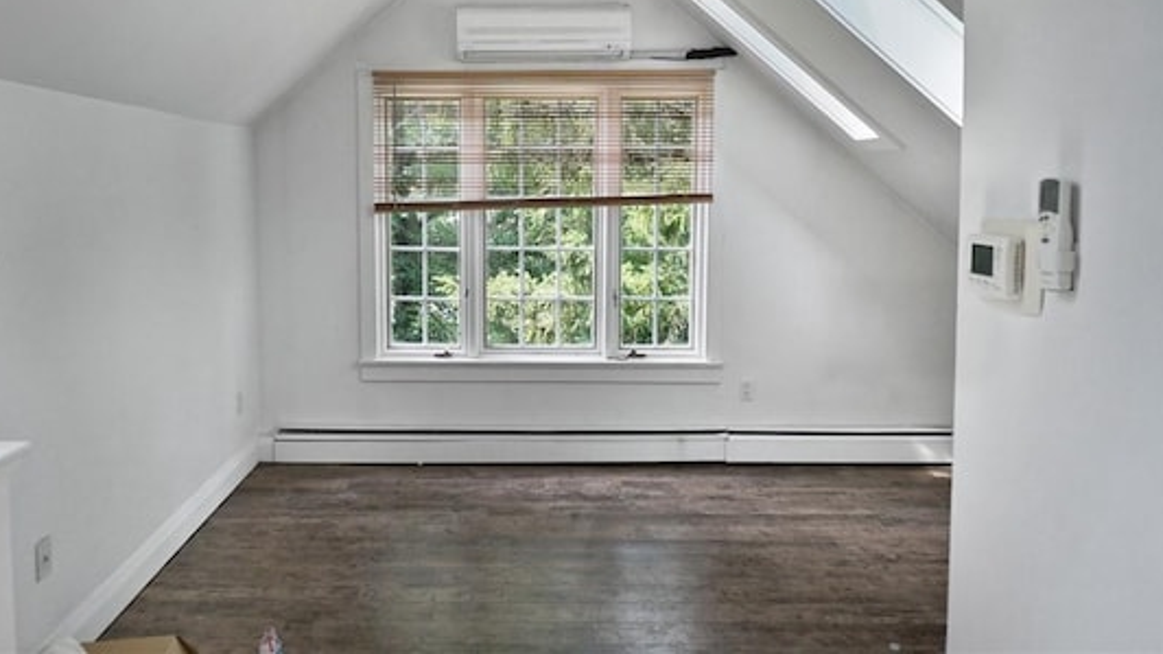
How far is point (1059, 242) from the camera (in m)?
1.38
